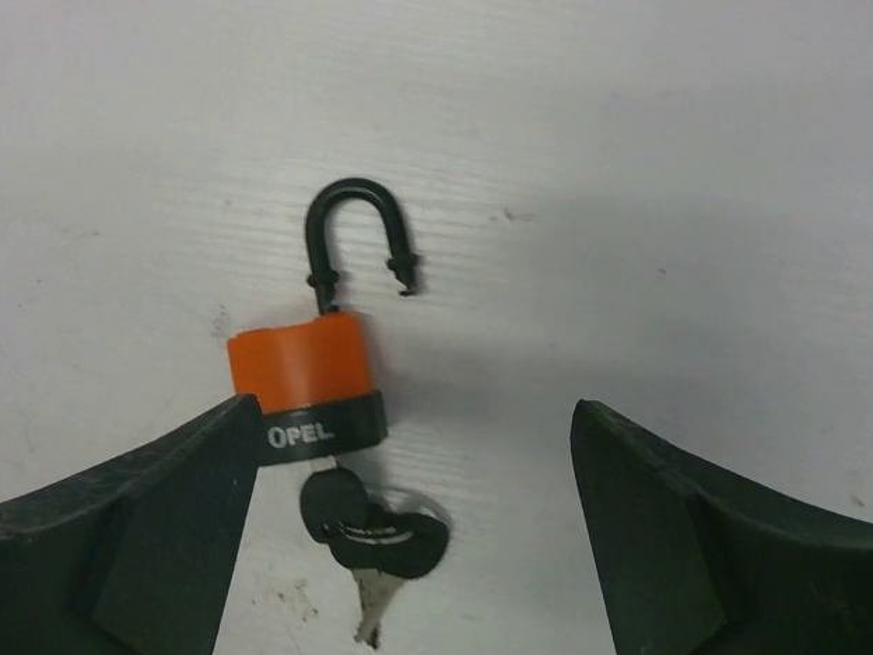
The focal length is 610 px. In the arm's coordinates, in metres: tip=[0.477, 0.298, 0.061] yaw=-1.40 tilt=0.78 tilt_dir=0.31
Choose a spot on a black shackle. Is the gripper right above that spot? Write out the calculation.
Black shackle: at (354, 188)
Going straight down, the gripper lands at: (437, 376)
Gap right in the picture: about -0.026 m
Gap up in the picture: about 0.059 m
Picture right, in the arm's axes = (cos(yaw), sin(yaw)) = (cos(-1.40), sin(-1.40)) = (0.170, -0.985)
Picture up, in the arm's axes = (-sin(yaw), cos(yaw)) = (0.985, 0.170)
Move = gap right * picture right + gap up * picture up = -0.026 * (0.170, -0.985) + 0.059 * (0.985, 0.170) = (0.054, 0.036) m
Target = tip + move = (0.477, 0.298) + (0.054, 0.036) = (0.531, 0.334) m
Length of the move = sqrt(0.054^2 + 0.036^2) = 0.065 m
Lined up (within 0.02 m)? 0.065 >= 0.02, so no
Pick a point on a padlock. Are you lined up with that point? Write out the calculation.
Padlock: at (301, 363)
Going straight down, the gripper lands at: (437, 376)
Gap right in the picture: about -0.038 m
Gap up in the picture: about 0.007 m
Picture right, in the arm's axes = (cos(yaw), sin(yaw)) = (cos(-1.40), sin(-1.40)) = (0.170, -0.985)
Picture up, in the arm's axes = (-sin(yaw), cos(yaw)) = (0.985, 0.170)
Move = gap right * picture right + gap up * picture up = -0.038 * (0.170, -0.985) + 0.007 * (0.985, 0.170) = (0.000, 0.039) m
Target = tip + move = (0.477, 0.298) + (0.000, 0.039) = (0.477, 0.337) m
Length of the move = sqrt(0.000^2 + 0.039^2) = 0.039 m
Lined up (within 0.02 m)? 0.039 >= 0.02, so no
